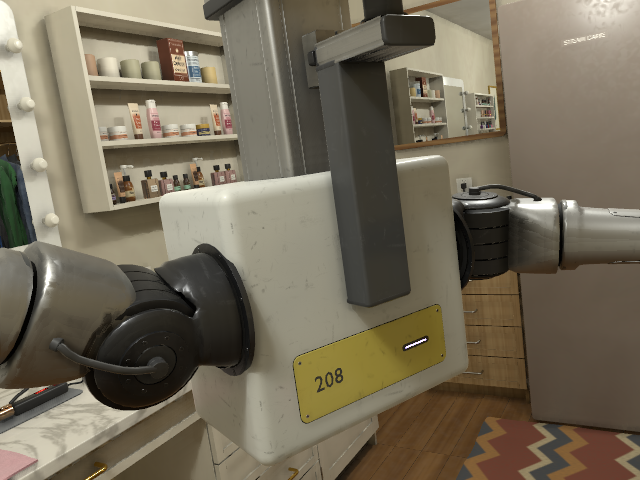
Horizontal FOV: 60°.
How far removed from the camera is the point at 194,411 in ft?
4.950

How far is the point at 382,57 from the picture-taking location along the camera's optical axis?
0.518 meters

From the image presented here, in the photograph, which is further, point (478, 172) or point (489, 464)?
point (478, 172)

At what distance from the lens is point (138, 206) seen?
6.802ft

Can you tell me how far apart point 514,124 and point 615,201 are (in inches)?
19.39

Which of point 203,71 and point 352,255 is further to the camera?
point 203,71

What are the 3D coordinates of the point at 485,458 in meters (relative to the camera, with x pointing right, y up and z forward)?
(0.672, -0.887, 2.252)

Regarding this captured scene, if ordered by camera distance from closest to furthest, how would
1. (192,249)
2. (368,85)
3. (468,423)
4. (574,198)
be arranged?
(368,85)
(192,249)
(574,198)
(468,423)

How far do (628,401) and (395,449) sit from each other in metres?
0.979

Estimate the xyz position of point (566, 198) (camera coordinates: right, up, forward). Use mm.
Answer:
(994, 167, 2237)

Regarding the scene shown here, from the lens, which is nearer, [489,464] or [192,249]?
[192,249]

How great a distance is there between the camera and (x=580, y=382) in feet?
7.711

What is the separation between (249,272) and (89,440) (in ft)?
2.907

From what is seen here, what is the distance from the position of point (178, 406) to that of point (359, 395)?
100.4cm

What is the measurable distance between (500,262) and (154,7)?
76.98 inches

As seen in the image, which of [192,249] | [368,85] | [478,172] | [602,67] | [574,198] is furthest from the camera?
[478,172]

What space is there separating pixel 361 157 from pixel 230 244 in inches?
5.89

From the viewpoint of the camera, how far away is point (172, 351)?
46.2cm

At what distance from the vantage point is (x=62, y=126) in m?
1.818

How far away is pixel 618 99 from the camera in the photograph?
2.080 meters

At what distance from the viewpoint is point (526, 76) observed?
87.49 inches

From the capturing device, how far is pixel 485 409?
267.0cm

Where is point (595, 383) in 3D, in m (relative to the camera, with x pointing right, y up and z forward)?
(1.152, -0.600, 2.321)
